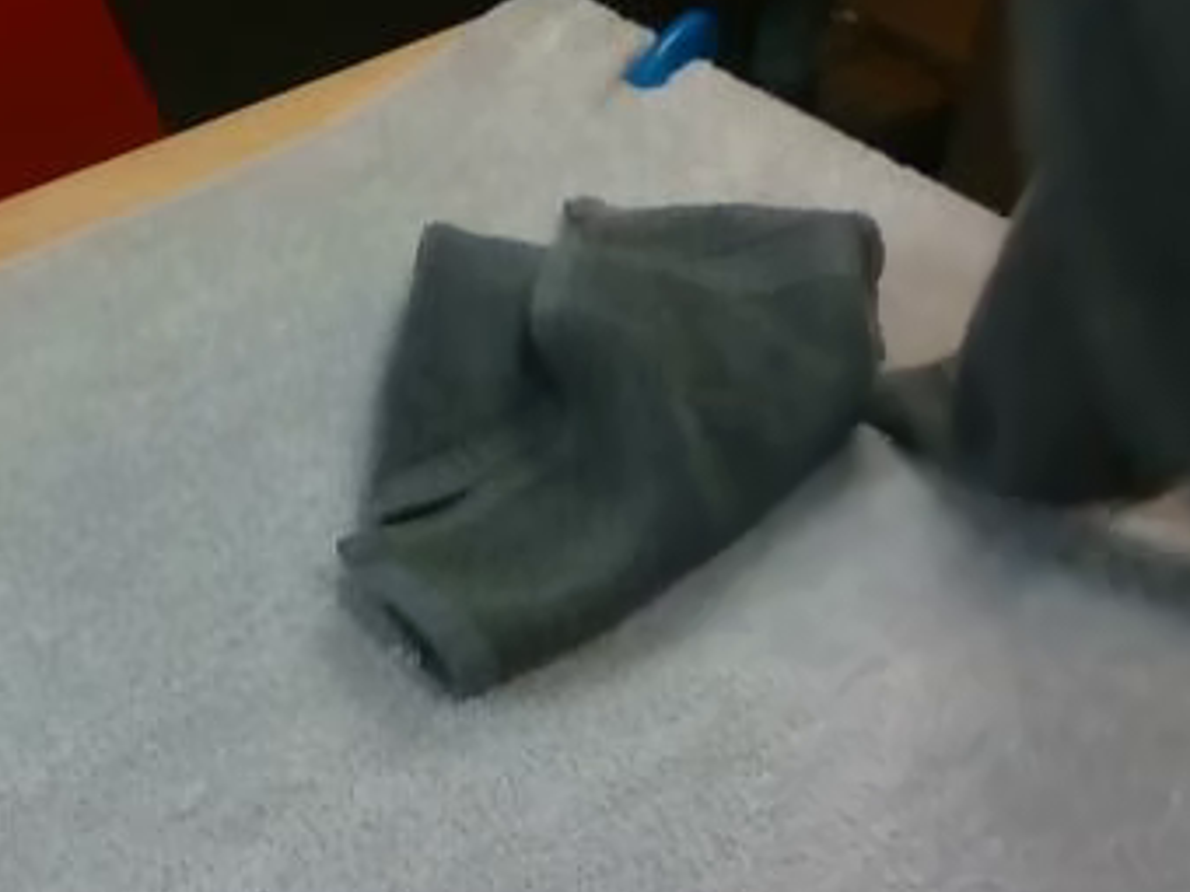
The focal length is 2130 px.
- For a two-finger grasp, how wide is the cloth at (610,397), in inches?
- about 5.0 in
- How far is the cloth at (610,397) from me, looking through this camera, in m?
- about 0.576 m
